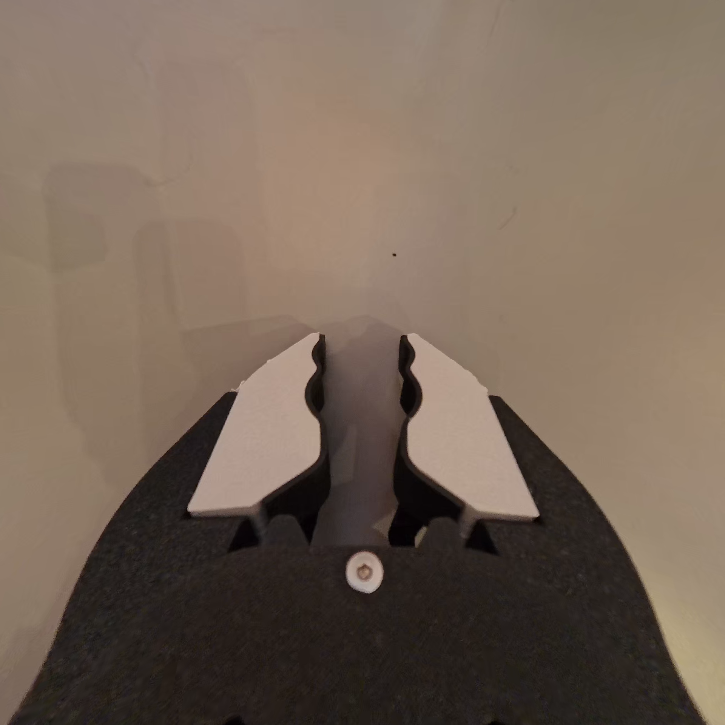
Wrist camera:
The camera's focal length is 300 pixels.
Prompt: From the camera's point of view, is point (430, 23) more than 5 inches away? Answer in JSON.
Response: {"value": true}

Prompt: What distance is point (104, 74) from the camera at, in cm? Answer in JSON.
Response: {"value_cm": 17.3}

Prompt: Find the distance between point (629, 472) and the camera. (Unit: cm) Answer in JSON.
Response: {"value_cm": 13.5}

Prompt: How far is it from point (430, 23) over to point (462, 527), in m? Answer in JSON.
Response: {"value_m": 0.260}

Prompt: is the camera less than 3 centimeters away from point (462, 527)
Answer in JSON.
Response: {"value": false}

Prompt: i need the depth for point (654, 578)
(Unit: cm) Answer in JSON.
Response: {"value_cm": 12.8}

